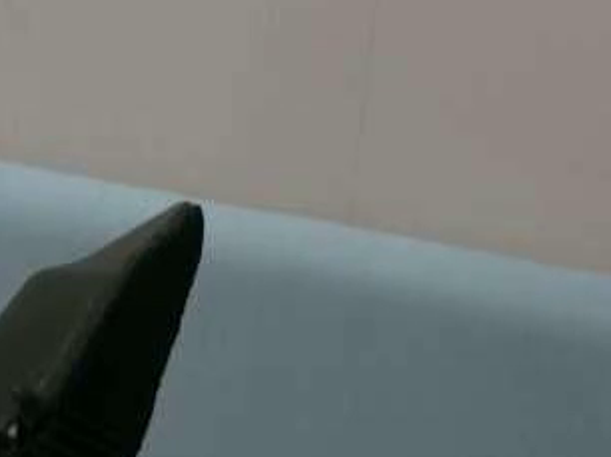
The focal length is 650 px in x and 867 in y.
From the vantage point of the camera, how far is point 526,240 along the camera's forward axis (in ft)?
2.625

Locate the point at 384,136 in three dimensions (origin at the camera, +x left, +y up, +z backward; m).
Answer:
(-0.098, 0.084, -0.793)

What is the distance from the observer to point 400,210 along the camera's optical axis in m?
0.806

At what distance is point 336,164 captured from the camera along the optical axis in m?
0.800

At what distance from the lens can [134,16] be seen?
0.769m

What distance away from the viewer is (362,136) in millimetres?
794

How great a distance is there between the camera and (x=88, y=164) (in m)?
0.800

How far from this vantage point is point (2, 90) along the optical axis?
78.3cm

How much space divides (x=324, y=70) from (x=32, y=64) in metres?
0.325

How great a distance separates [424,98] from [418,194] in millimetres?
89

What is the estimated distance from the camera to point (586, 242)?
79.4cm

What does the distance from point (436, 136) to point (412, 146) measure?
0.102 ft

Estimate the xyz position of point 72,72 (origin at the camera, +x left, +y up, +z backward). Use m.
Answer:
(0.258, 0.132, -0.779)

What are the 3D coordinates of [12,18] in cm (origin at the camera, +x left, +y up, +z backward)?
(31.9, 17.4, -77.3)

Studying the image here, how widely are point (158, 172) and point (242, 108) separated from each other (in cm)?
11.3

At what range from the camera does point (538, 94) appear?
0.774 meters

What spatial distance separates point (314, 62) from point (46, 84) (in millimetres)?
301
